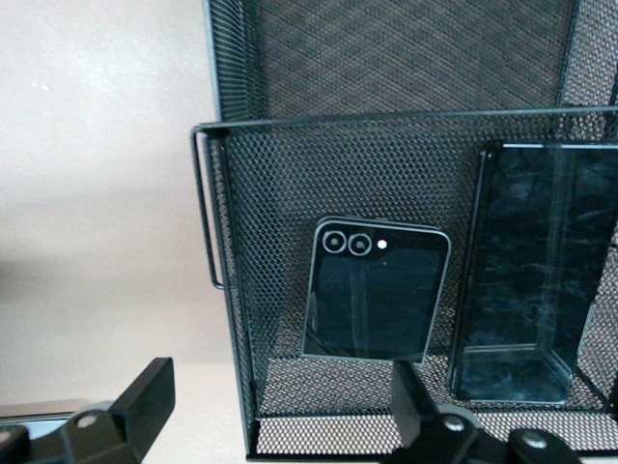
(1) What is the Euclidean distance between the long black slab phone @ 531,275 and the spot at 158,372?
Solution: Roughly 7.4 inches in a straight line.
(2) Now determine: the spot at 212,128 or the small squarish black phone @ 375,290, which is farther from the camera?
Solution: It would be the small squarish black phone @ 375,290.
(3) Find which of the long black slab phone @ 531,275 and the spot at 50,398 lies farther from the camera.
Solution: The spot at 50,398 is the more distant one.
